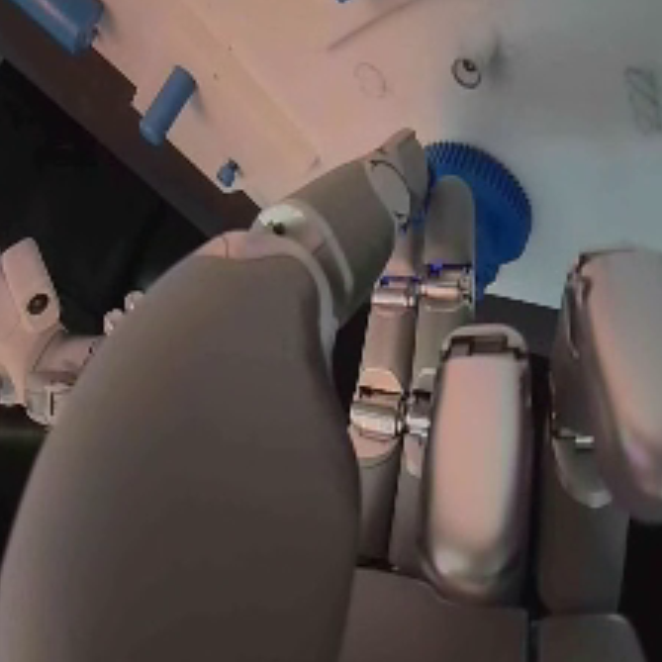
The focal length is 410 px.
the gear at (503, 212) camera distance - 0.152 m
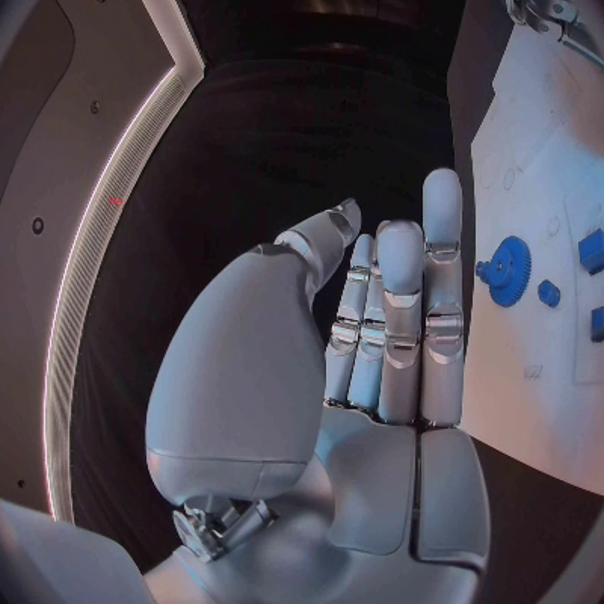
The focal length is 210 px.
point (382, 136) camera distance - 0.632 m
